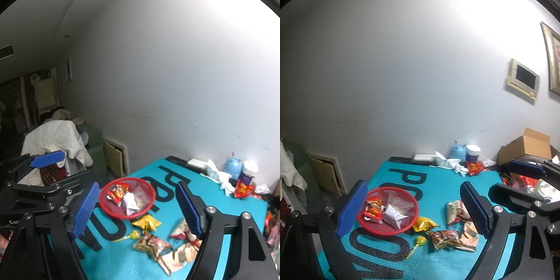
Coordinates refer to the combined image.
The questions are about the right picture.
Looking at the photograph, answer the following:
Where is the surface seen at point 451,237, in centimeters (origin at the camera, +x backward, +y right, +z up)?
(-25.5, 8.1, -23.7)

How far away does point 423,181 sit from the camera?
20.86 inches

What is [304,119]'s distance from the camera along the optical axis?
738mm

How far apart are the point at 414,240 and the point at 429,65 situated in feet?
2.24

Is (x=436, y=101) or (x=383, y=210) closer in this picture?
(x=383, y=210)

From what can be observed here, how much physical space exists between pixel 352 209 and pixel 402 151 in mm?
659

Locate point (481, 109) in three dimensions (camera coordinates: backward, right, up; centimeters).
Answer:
(-60.0, 30.8, 15.4)

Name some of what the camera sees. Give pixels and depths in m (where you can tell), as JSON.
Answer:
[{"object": "white-lidded jar", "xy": [472, 154], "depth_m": 0.618}, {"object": "yellow packet", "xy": [424, 224], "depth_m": 0.289}, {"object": "red-orange snack packet", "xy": [372, 210], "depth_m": 0.312}, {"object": "tabletop", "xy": [440, 183], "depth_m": 0.521}, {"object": "red basket", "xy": [389, 230]}, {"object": "dark red snack packet", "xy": [442, 237], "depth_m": 0.254}]

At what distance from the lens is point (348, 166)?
82.7cm

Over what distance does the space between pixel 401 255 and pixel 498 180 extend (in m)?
0.52

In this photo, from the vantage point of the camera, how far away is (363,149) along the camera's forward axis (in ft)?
2.49

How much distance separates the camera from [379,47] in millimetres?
536

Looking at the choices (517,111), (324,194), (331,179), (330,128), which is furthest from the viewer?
(324,194)

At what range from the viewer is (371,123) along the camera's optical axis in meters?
0.69

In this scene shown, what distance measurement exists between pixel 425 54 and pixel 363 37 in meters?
0.37

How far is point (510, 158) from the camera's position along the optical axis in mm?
533

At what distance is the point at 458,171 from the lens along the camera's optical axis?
57.6cm

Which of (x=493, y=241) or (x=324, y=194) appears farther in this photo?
(x=324, y=194)
